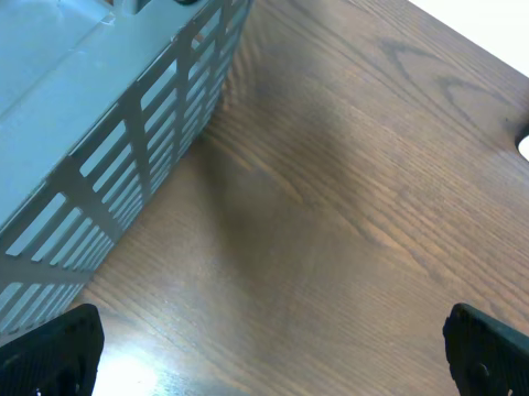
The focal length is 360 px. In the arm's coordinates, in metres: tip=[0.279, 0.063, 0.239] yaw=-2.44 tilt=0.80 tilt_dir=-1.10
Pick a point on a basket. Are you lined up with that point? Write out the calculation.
Basket: pixel (63, 109)
Going straight down, the gripper lands at: (203, 317)
Offset right in the picture ≈ -0.057 m
Offset up in the picture ≈ 0.052 m
Picture right, in the arm's axes = (cos(yaw), sin(yaw)) = (cos(-2.44), sin(-2.44)) = (-0.764, -0.645)
Picture up, in the arm's axes = (-sin(yaw), cos(yaw)) = (0.645, -0.764)
Move = offset right · picture right + offset up · picture up = -0.057 · (-0.764, -0.645) + 0.052 · (0.645, -0.764) = (0.077, -0.003) m
Goal = tip + move = (0.279, 0.063) + (0.077, -0.003) = (0.356, 0.060) m
Distance to move = √(0.077² + (-0.003)²) = 0.077 m
Lined up (within 0.02 m)? 0.077 ≥ 0.02, so no
